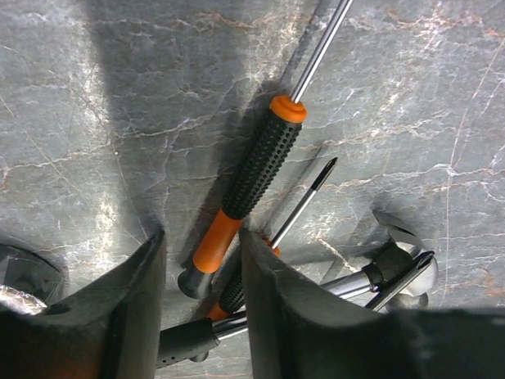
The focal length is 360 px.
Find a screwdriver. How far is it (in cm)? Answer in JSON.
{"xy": [273, 138], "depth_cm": 11.1}
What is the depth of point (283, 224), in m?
0.15
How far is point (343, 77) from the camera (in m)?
0.11
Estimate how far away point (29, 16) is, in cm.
8.8
